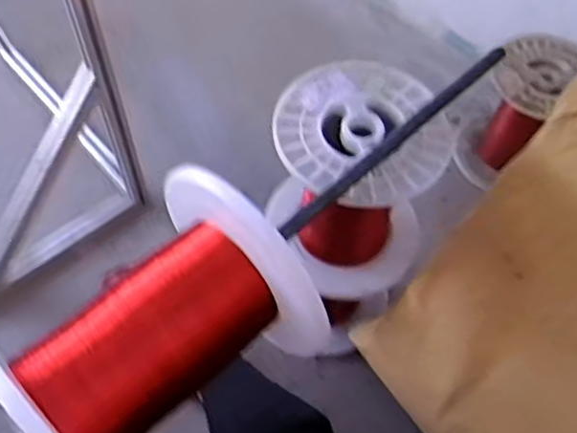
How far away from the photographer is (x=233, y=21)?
1706 millimetres

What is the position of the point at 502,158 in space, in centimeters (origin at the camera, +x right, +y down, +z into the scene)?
(39.6, -10.8, 114.6)

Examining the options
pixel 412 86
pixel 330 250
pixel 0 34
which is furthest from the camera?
pixel 0 34

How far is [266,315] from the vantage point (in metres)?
0.551

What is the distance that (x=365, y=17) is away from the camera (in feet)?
4.700

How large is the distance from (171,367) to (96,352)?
60 millimetres

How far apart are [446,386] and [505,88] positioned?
1.676ft

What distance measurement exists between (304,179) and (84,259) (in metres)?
0.573

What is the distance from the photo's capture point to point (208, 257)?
0.528 meters

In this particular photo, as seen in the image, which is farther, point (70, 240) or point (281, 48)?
point (281, 48)

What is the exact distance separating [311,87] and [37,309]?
63.3 cm

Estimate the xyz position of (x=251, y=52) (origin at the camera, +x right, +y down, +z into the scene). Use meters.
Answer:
(-0.104, -0.458, 1.723)

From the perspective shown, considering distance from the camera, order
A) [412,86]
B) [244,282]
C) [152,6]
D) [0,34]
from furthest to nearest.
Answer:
[152,6] > [0,34] > [412,86] > [244,282]

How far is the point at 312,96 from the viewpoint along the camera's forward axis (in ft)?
2.351

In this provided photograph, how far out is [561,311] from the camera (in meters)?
0.707

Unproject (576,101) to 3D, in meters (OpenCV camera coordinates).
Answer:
(0.305, -0.122, 0.659)

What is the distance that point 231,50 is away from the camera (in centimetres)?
175.9

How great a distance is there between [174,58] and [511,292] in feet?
4.602

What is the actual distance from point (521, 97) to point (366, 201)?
20.08 inches

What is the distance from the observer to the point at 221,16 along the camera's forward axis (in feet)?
5.640

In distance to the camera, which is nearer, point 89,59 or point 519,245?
point 519,245

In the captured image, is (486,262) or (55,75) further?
(55,75)

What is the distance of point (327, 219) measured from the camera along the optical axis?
0.809 m
